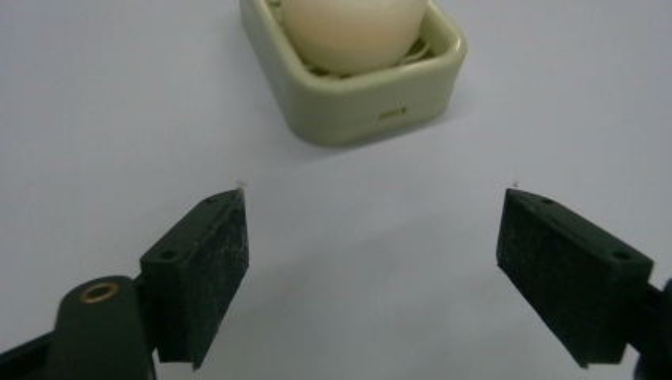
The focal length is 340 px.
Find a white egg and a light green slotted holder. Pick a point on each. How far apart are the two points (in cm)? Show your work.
White egg: pixel (354, 35), depth ≈ 14.0 cm
Light green slotted holder: pixel (341, 110), depth ≈ 14.2 cm
Gap across the image ≈ 3.1 cm
Depth gap = 14.2 - 14.0 = 0.2 cm
Total distance = √(gap across the image² + depth gap²) = √(3.1² + 0.2²) = 3.1 cm
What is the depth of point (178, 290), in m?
0.064
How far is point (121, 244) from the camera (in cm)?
12.7
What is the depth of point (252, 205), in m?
0.140
